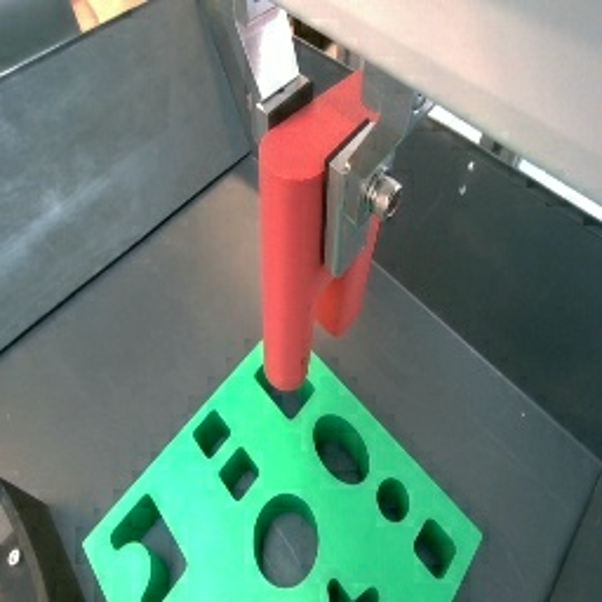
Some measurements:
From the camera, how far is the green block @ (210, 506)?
around 307 mm
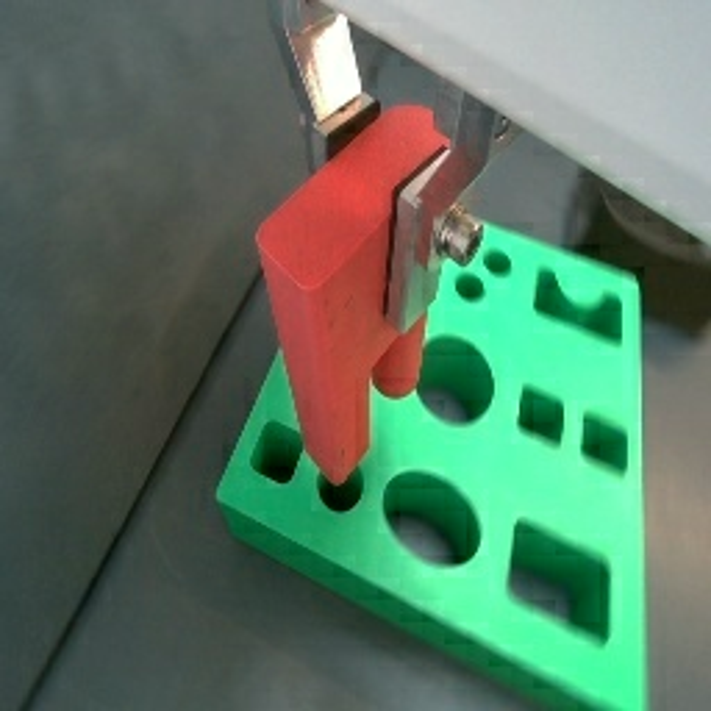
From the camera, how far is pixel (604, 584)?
around 236 mm
